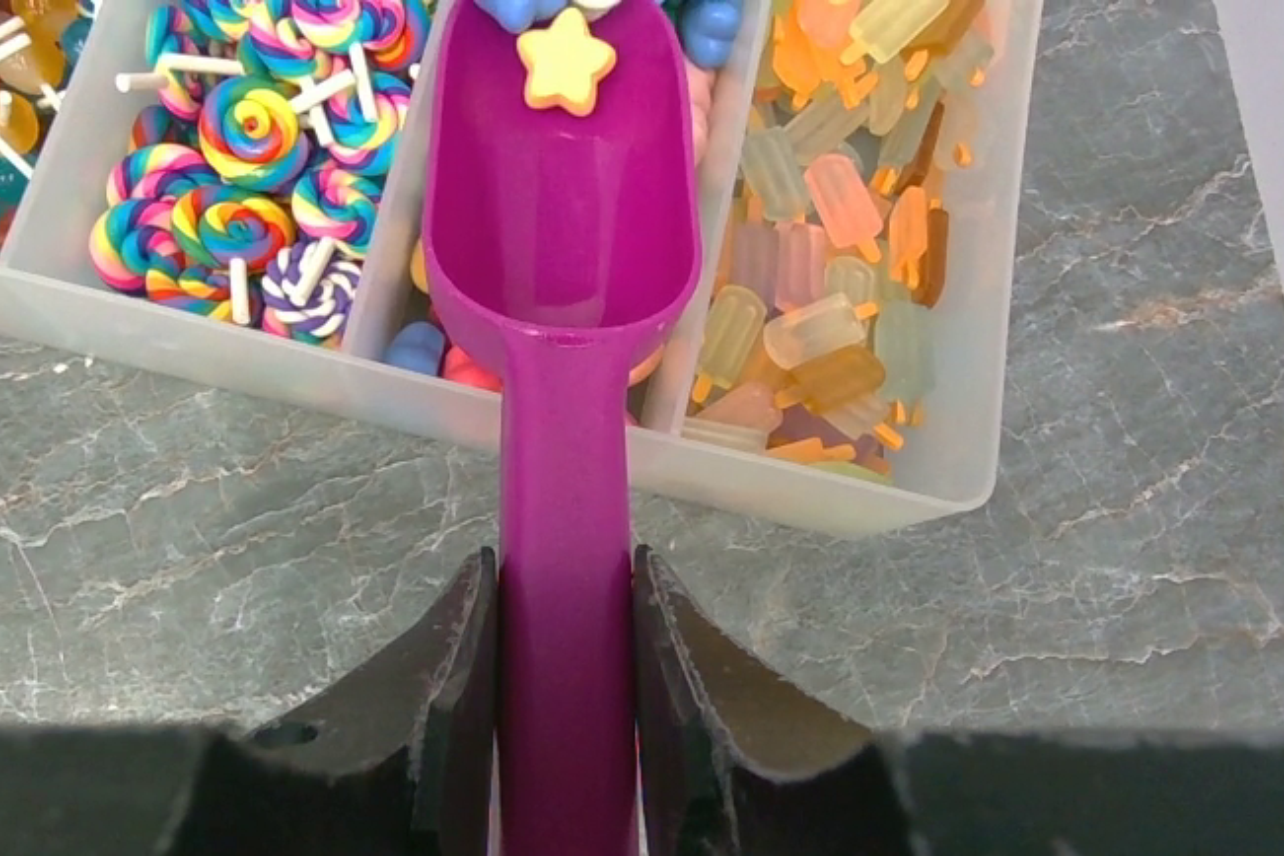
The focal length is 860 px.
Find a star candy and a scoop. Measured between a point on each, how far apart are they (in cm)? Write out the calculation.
Star candy: at (569, 60), depth ≈ 20.9 cm
Scoop: at (557, 217), depth ≈ 21.1 cm
Gap in the image plane ≈ 3.8 cm
Depth gap = 21.1 - 20.9 = 0.2 cm
Distance = √(gap in the image plane² + depth gap²) = √(3.8² + 0.2²) = 3.8 cm
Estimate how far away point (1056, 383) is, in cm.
26.0
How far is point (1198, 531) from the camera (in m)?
0.26
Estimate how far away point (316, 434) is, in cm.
22.9
